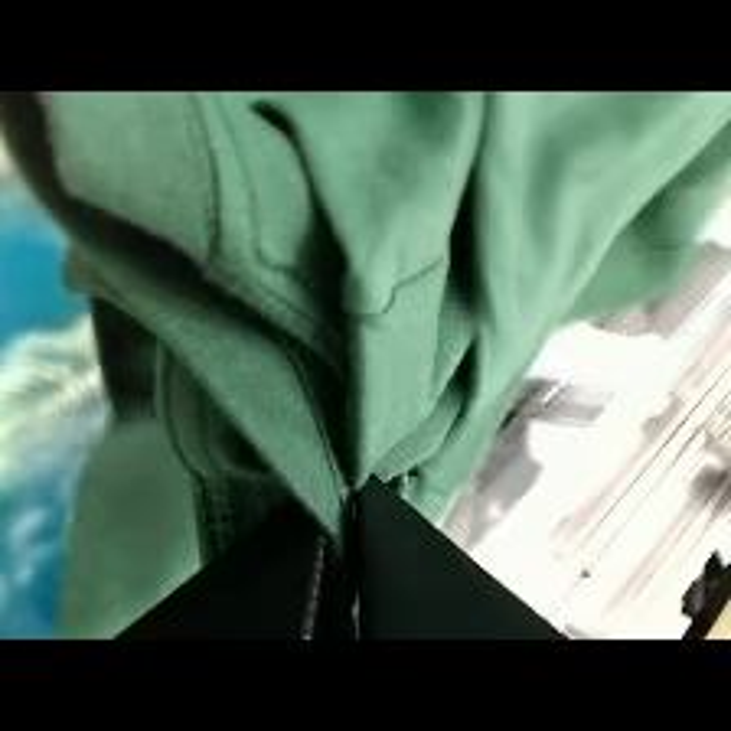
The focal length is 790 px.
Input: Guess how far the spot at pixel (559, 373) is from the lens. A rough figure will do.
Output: I'd estimate 40 cm.
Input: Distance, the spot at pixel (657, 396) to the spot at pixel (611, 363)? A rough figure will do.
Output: It comes to 7 cm.
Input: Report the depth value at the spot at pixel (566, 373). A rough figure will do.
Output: 40 cm or so.
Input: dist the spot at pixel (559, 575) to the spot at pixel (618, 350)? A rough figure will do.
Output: About 13 cm apart.
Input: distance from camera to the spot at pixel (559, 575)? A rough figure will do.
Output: It's about 44 cm away.
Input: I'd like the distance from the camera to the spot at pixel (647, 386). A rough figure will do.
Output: About 44 cm.
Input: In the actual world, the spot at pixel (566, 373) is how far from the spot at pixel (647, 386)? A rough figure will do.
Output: Estimated: 7 cm.
